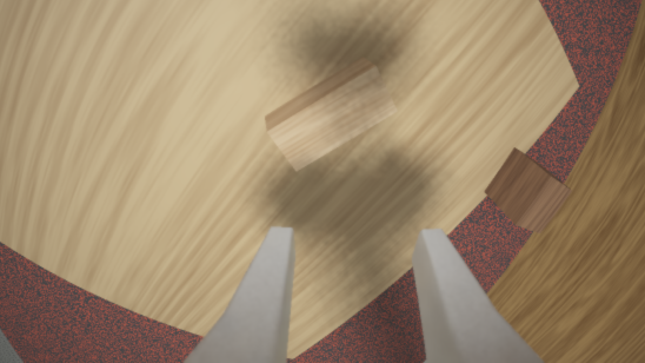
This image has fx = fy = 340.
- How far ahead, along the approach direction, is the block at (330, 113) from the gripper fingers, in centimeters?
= 8
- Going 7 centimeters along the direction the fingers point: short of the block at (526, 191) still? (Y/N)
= Y.
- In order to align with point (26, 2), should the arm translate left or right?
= left
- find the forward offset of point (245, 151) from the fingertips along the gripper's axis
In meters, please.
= 0.08
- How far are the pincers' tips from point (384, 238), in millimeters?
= 150
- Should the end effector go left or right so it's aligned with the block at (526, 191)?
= right
